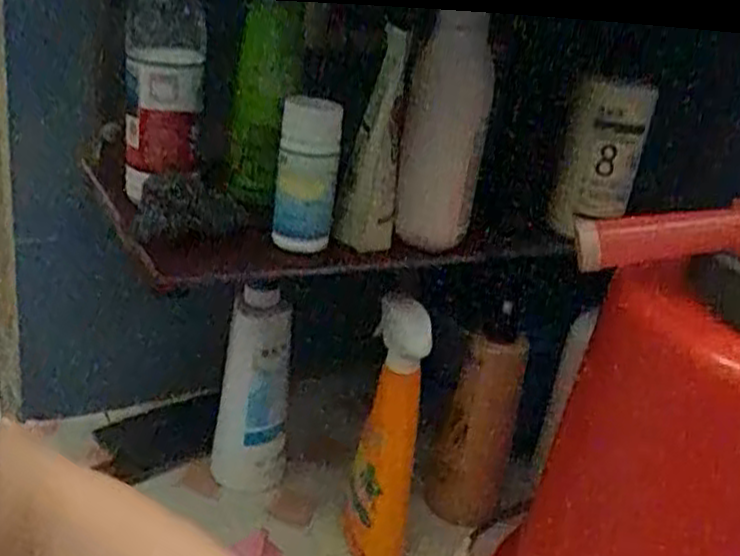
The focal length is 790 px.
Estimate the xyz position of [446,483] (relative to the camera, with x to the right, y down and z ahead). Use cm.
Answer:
(8.4, 22.7, 87.3)

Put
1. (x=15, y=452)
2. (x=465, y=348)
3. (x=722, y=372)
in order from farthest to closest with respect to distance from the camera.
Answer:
(x=465, y=348) → (x=722, y=372) → (x=15, y=452)

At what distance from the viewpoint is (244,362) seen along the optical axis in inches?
30.51

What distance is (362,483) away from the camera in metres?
0.777

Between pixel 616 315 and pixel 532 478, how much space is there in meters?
0.290

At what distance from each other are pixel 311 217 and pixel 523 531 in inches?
17.14

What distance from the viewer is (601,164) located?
2.219ft

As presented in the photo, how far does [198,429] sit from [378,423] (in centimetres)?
20.0

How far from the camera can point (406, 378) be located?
72.3 cm

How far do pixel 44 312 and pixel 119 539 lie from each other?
0.590 m

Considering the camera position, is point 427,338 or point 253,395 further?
point 253,395

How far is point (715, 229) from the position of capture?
613mm

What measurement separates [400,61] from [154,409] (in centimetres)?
50.3

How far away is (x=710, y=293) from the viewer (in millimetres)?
601

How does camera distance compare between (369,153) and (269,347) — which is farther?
(269,347)

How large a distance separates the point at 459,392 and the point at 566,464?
0.413 ft

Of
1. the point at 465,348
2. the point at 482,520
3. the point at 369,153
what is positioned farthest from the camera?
the point at 482,520

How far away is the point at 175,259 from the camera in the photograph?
2.070 feet

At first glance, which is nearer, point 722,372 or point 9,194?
point 722,372

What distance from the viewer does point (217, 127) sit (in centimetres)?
70.3

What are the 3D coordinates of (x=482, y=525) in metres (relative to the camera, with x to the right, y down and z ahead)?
(0.125, 0.274, 0.875)

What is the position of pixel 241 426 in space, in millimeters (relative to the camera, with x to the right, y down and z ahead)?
(-132, 153, 812)

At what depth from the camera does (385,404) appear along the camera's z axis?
2.508ft
